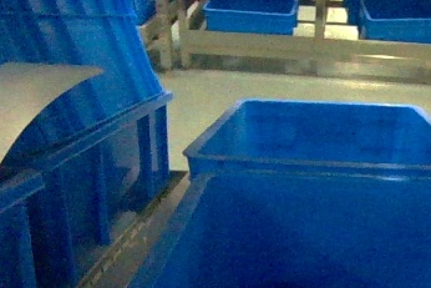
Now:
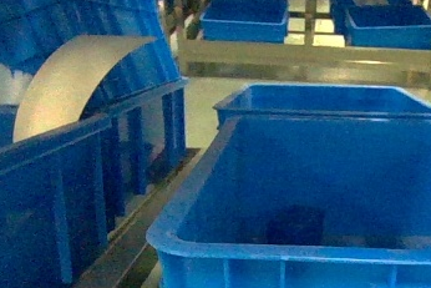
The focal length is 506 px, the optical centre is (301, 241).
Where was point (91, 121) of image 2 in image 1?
[8, 188]
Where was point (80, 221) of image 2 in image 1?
out of view
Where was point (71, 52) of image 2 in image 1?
out of view
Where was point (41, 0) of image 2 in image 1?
out of view
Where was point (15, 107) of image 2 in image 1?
out of view
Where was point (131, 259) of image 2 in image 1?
out of view
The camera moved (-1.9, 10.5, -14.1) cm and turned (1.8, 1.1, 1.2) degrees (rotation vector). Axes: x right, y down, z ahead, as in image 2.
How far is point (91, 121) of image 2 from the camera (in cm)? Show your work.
In image 1: (8, 188)
Lens distortion: small
Without the rotation = (8, 188) rotated by (-1.8, -1.1, -1.2) degrees = (-5, 210)
Parallax in x = -5 − 91 = -96 px
Pixels from centre = -5 − 301 = -306 px
Depth = (focal length × move right − pixels from centre × move ahead) / parallax = (506 × (-1.9) − (-306) × (-14.1)) / (-96) = (-961.4 − 4314.6) / (-96) = -5276 / (-96) = 55.0 cm
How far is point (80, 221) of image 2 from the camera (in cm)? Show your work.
In image 1: out of view, so can't triangulate
Depth ≈ 54.7 cm
